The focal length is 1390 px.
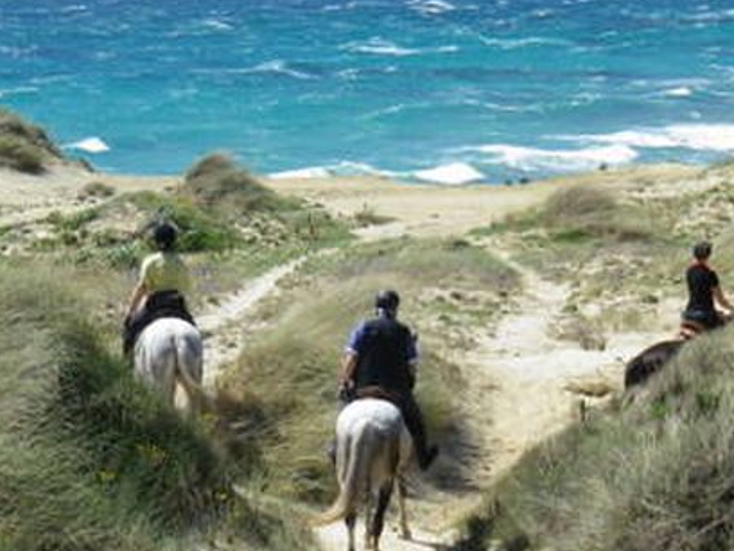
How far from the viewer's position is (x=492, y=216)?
31.8 m

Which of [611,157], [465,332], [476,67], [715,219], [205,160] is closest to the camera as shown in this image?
[465,332]

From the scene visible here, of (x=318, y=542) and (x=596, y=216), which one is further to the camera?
(x=596, y=216)

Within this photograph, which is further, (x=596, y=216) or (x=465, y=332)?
(x=596, y=216)

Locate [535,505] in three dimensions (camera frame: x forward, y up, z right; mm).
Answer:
(10937, -1792, 1314)

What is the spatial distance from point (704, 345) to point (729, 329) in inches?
27.0

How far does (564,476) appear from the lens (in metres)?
11.1

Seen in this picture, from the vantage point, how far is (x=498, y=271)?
2171cm

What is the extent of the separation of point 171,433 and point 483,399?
18.0 ft

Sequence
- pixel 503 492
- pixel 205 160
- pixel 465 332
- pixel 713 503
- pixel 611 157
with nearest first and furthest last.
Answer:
pixel 713 503, pixel 503 492, pixel 465 332, pixel 205 160, pixel 611 157

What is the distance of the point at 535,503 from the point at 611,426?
3.32ft

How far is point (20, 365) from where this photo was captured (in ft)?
31.8

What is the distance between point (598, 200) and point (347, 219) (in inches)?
238

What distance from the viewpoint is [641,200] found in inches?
1146

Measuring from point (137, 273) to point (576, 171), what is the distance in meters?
27.5

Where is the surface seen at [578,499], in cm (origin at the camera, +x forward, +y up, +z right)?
(1049, -168, 158)

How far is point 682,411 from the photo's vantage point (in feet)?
34.8

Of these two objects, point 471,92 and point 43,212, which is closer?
point 43,212

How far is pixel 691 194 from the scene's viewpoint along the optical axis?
29656 millimetres

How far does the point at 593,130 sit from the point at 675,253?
102ft

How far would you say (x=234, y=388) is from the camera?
13.5 m

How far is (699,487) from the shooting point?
9.65 meters

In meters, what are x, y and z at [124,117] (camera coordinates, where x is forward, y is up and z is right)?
(55.79, 6.39, -9.80)
